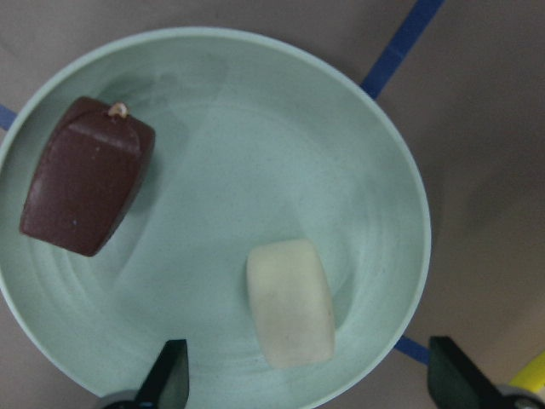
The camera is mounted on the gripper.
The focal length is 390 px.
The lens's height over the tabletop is 18.4 cm.
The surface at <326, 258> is 0.0 cm above the tabletop.
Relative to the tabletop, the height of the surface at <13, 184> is 2.0 cm.
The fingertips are 5.4 cm off the tabletop.
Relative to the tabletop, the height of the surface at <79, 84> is 2.0 cm.
